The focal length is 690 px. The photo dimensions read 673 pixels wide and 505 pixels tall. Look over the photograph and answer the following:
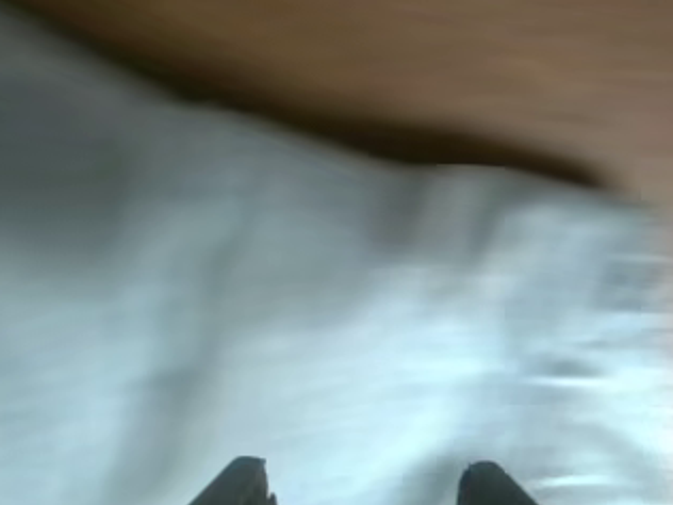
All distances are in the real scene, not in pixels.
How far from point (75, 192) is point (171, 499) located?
0.10 meters

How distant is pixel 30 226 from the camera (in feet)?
0.60

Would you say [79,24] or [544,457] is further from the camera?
[544,457]

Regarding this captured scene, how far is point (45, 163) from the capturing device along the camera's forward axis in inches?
6.91

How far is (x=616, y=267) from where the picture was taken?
0.19 m

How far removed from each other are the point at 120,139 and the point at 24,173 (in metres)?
0.03

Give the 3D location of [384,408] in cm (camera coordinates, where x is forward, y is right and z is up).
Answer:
(19.7, 1.4, -4.4)

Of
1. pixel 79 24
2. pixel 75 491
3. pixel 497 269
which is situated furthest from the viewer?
pixel 75 491

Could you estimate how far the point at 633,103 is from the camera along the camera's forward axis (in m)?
0.18

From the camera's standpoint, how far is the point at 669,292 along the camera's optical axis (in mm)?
193

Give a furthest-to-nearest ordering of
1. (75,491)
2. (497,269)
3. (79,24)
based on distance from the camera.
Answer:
(75,491) > (497,269) > (79,24)

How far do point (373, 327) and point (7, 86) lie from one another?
0.11 meters

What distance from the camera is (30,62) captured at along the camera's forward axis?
0.546 ft

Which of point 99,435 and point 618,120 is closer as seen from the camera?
point 618,120

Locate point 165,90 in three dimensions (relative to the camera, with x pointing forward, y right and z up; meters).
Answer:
(0.170, -0.042, 0.040)

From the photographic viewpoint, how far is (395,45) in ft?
0.56

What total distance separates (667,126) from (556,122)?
3.1 centimetres

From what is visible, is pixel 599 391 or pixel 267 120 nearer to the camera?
pixel 267 120

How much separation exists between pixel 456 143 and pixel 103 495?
14.7cm

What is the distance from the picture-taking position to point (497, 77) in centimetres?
17.3

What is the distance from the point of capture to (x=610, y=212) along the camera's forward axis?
7.30 inches

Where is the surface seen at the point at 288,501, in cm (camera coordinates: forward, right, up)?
(20.4, -1.4, -7.3)
